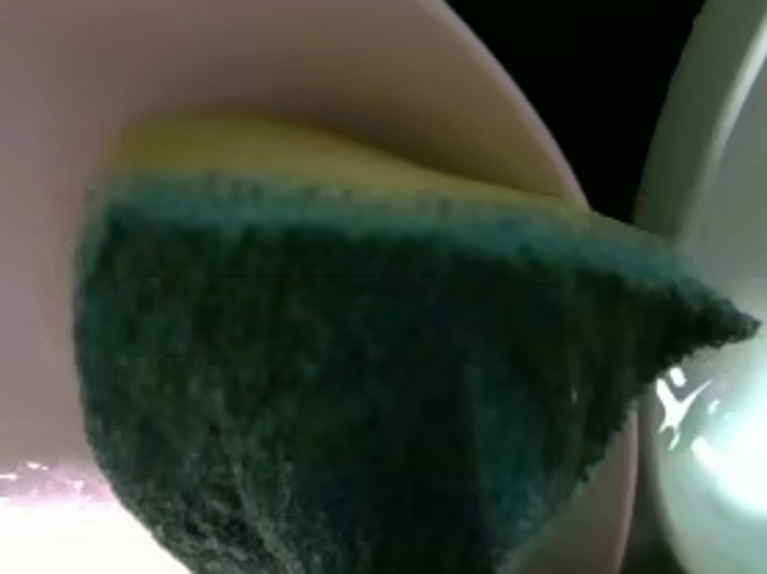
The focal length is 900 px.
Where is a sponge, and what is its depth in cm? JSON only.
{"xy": [375, 333], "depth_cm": 7.1}
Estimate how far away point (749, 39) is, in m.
0.10
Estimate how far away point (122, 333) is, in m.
0.08
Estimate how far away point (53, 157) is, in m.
0.08
